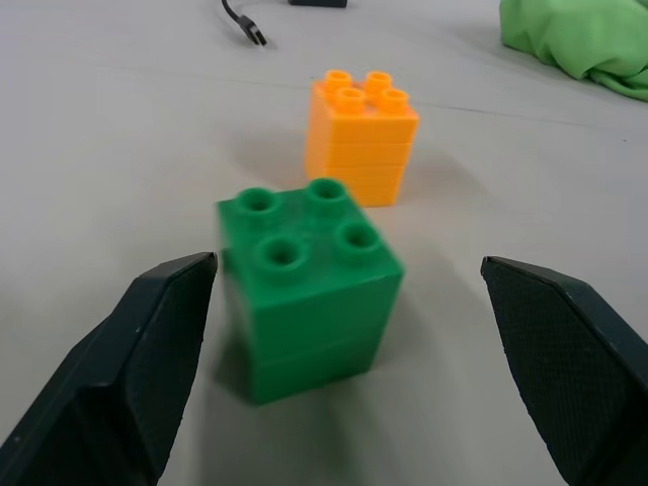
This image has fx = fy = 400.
<question>Work out how far the green cube at <309, 288> is from the point at <280, 391>. (Unit: m) Reply in plain English.</question>
<answer>Estimated: 0.034 m.</answer>
<question>Would you say the point at <143, 361> or the point at <393, 468> is farther from the camera? Reply in plain English.</question>
<answer>My answer is the point at <393, 468>.</answer>
<question>I want to know how far the green cube at <309, 288> is from the camera. (Unit: m) Reply in plain English.</question>
<answer>Roughly 0.080 m from the viewpoint.</answer>
